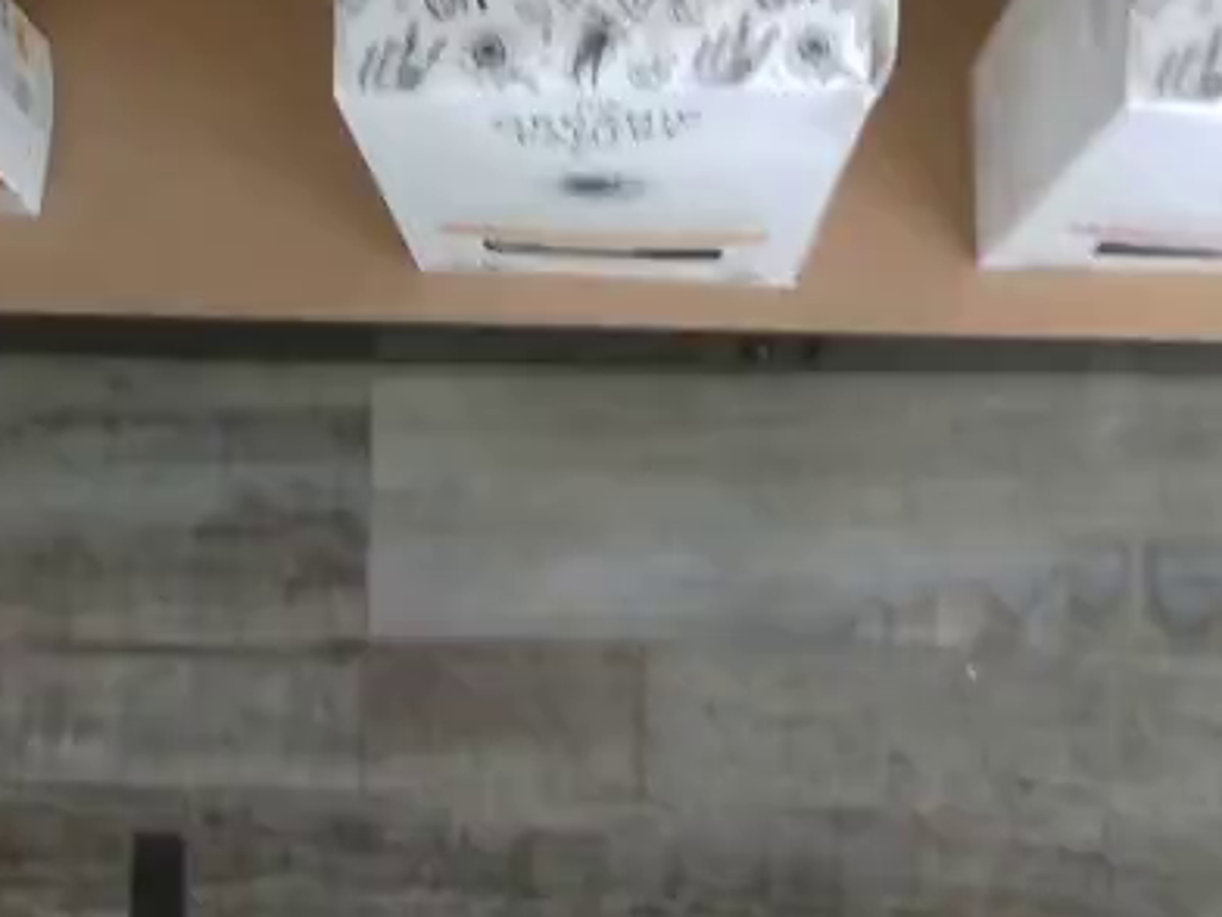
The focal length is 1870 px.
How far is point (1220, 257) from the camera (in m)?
0.54
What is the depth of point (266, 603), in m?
0.66
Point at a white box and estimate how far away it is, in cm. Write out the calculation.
Position in the image: (612, 51)
Edges: (338, 54), (893, 58)
Size in pixels = sqrt((893 - 338)^2 + (58 - 54)^2) = 555 px
Real size ≈ 12.2 cm
Distance from the camera = focal length * real size / size in pixels = 1870 * 12.2 / 555 = 41.1 cm
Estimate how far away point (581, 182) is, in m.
0.48
